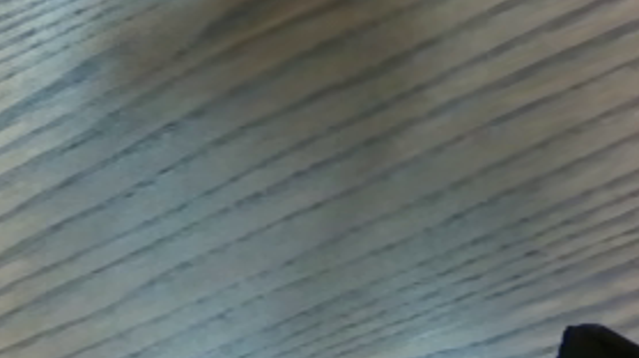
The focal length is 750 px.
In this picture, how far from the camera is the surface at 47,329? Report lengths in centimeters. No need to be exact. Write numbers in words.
twenty-three centimetres
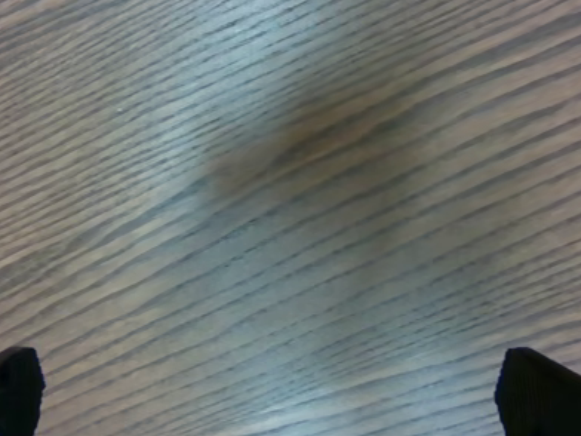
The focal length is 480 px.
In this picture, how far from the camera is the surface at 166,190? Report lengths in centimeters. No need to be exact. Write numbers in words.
twenty-one centimetres
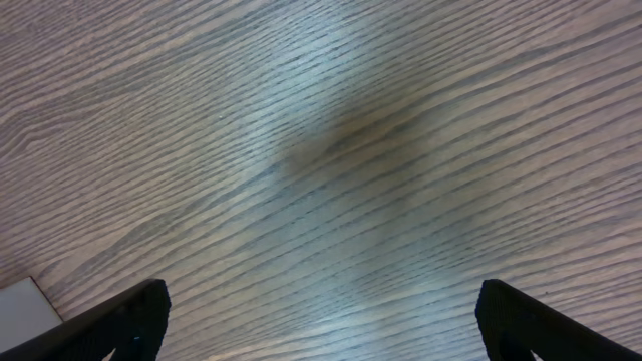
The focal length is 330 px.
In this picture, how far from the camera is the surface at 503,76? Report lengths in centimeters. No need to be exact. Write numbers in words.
nineteen centimetres
